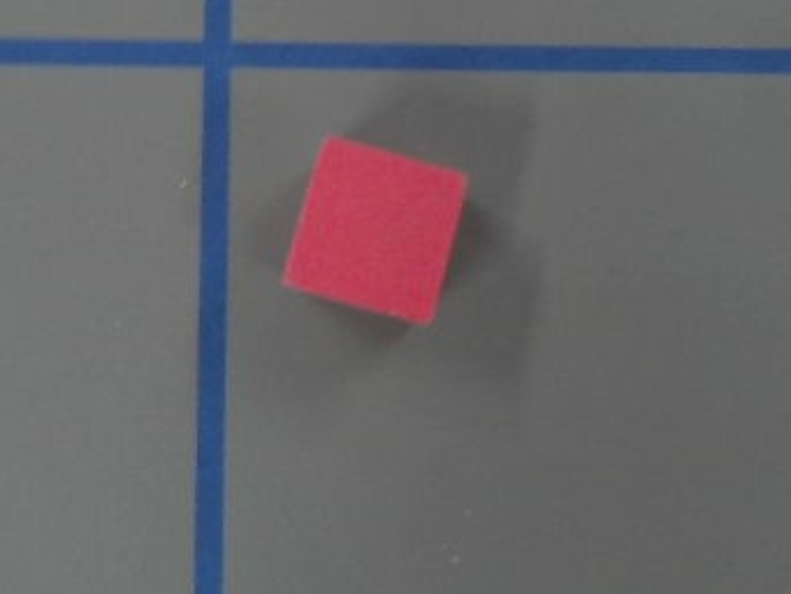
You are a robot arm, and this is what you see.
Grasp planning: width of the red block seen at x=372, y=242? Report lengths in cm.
4.7 cm
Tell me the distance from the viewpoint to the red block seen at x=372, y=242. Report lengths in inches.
13.0 in
